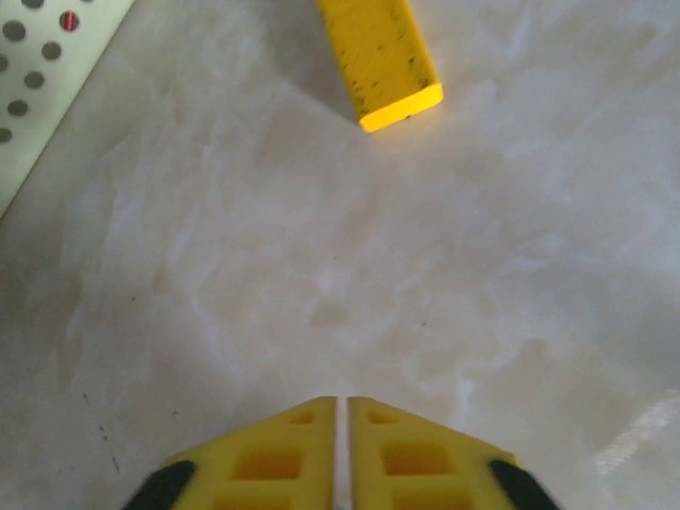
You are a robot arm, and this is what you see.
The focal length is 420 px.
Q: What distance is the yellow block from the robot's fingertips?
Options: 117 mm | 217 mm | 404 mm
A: 117 mm
